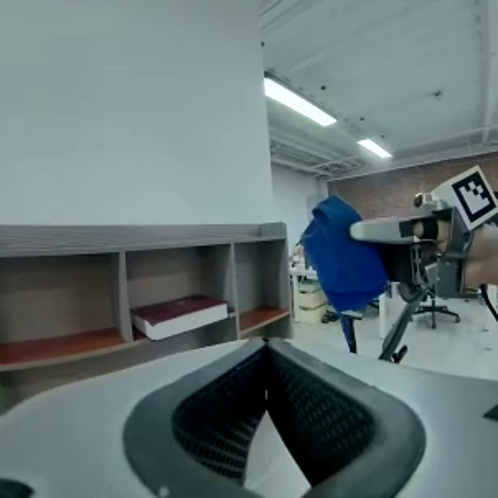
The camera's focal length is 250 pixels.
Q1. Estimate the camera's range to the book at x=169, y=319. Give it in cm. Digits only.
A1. 51.4

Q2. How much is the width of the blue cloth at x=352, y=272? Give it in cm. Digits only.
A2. 7.2

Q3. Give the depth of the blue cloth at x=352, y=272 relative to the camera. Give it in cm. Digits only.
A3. 29.9

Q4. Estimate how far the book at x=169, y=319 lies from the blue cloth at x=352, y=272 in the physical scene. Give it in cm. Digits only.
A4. 41.8

